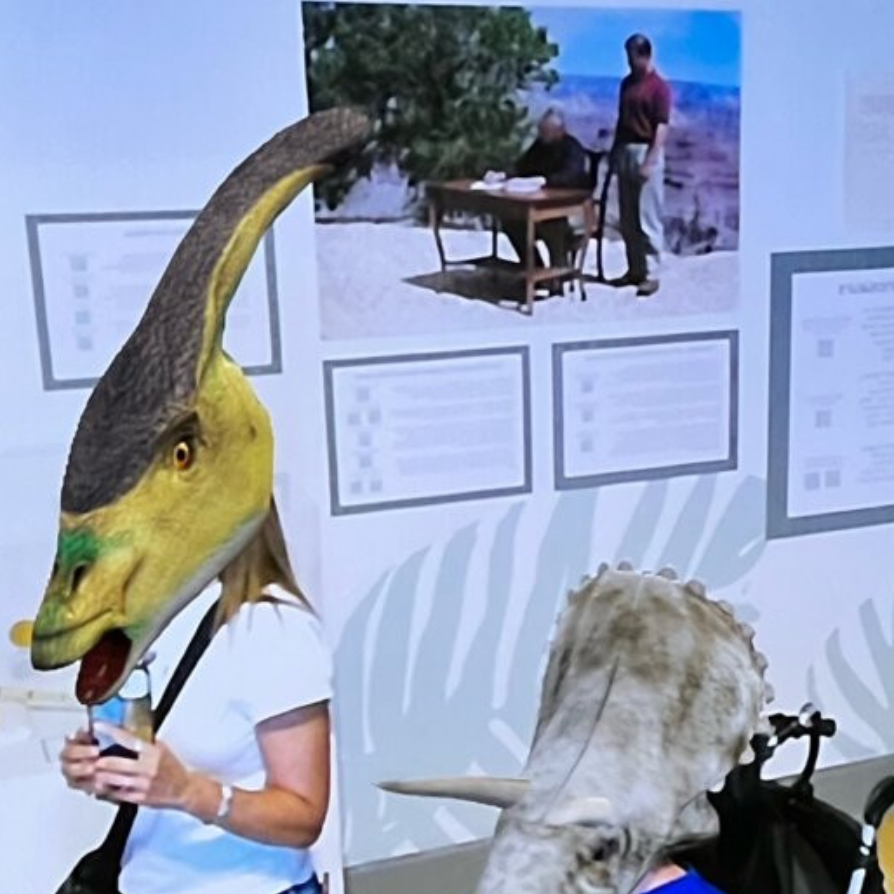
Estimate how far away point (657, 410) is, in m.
3.586
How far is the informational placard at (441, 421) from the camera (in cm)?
341.6
